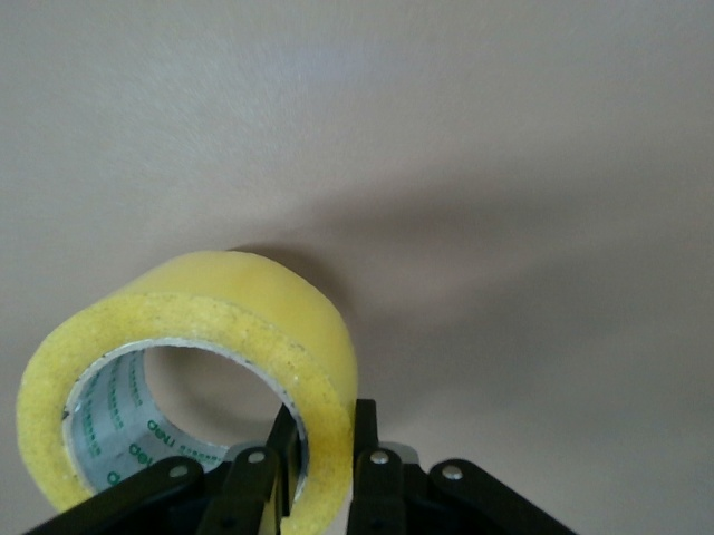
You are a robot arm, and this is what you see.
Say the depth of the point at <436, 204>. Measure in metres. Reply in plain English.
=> Along the camera's viewing axis, the point at <436, 204> is 0.198 metres out.
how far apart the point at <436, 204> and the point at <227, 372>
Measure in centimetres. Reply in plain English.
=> distance from the point at <436, 204> to the point at <227, 372> is roughly 13.0 centimetres
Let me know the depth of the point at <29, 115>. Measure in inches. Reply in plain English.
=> The point at <29, 115> appears at a camera distance of 7.3 inches.
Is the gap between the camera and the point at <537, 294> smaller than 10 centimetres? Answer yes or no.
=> No.
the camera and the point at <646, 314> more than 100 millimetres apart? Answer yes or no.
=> Yes.
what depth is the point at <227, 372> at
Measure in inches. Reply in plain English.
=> Along the camera's viewing axis, the point at <227, 372> is 8.4 inches out.
